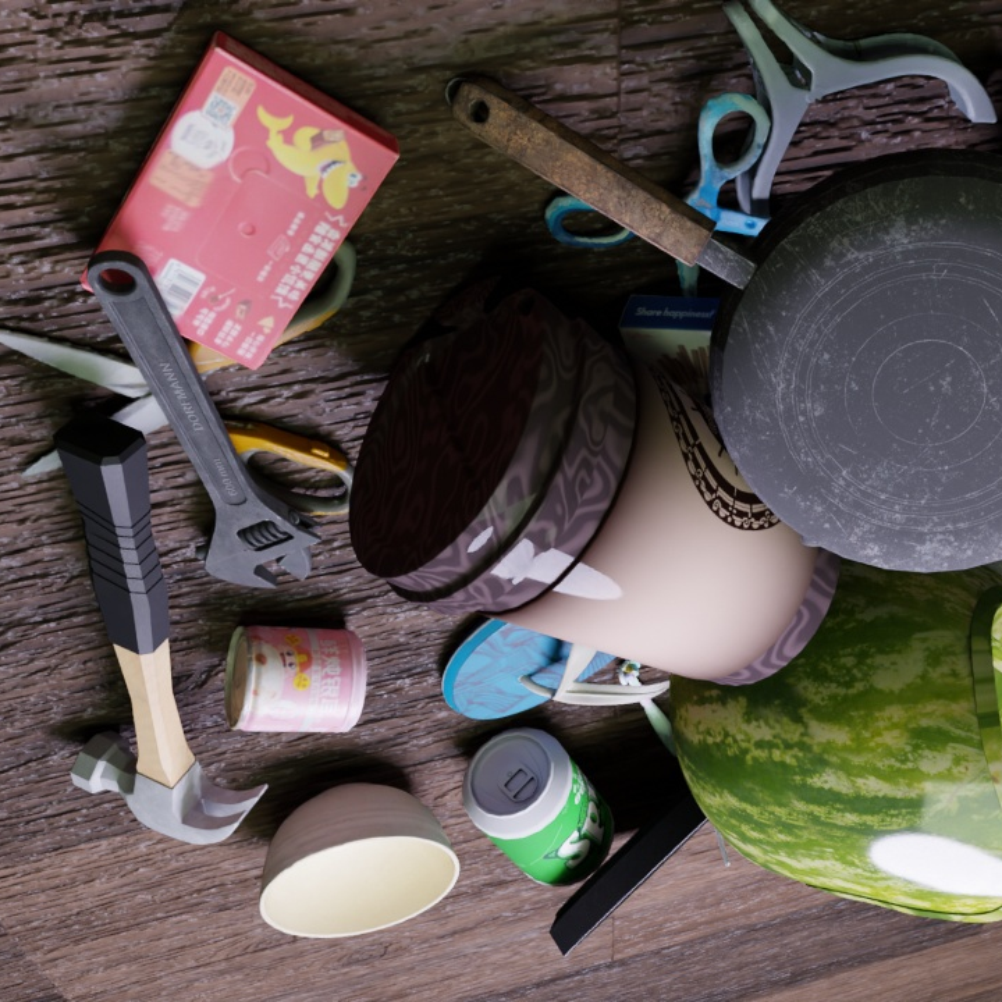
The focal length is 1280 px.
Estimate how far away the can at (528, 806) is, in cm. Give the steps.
Opposite edges: (480, 746), (599, 865)
Physical size across the view ≈ 13.3 cm
Size in the image = sqrt((599 - 480)^2 + (865 - 746)^2) = 168 px
Depth = focal length * physical size / size in the image = 1280 * 13.3 / 168 = 101.3 cm
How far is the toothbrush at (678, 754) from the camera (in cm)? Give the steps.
Opposite edges: (670, 692), (730, 865)
Physical size across the view ≈ 13.0 cm
Size in the image = sqrt((730 - 670)^2 + (865 - 692)^2) = 183 px
Depth = focal length * physical size / size in the image = 1280 * 13.0 / 183 = 90.9 cm
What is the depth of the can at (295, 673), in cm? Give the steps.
Opposite edges: (224, 681), (366, 681)
Physical size across the view ≈ 9.1 cm
Size in the image = 366 - 224 = 142 px
Depth = focal length * physical size / size in the image = 1280 * 9.1 / 142 = 82.0 cm
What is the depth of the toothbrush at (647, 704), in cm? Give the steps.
Opposite edges: (617, 670), (674, 751)
Physical size across the view ≈ 7.9 cm
Size in the image = sqrt((674 - 617)^2 + (751 - 670)^2) = 99 px
Depth = focal length * physical size / size in the image = 1280 * 7.9 / 99 = 102.1 cm
